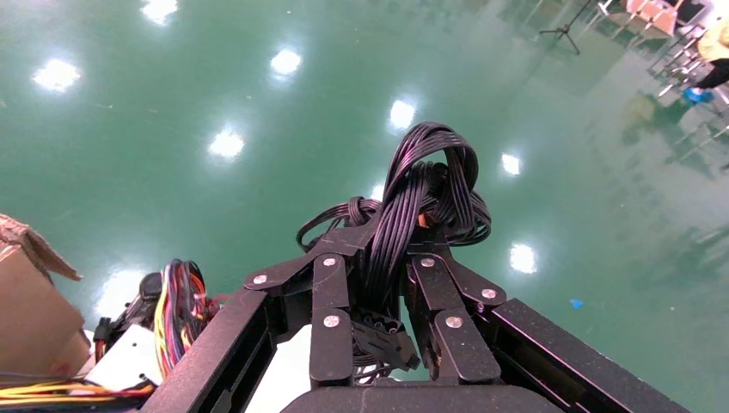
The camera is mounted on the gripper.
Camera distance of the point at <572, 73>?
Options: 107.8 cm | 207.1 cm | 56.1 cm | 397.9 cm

397.9 cm

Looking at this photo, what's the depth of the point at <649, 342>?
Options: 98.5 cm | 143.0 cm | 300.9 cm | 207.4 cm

207.4 cm

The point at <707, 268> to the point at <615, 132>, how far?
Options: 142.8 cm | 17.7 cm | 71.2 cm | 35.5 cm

142.8 cm

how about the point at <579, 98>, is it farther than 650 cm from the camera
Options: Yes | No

No

